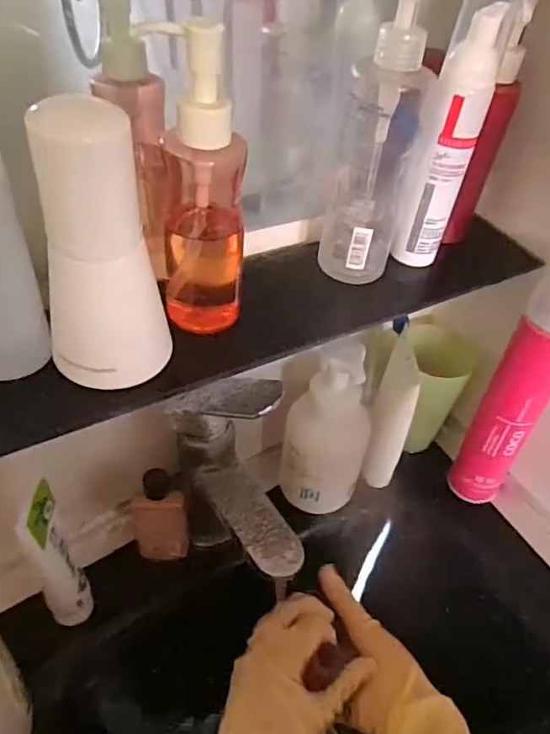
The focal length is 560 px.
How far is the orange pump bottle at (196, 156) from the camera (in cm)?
30.0
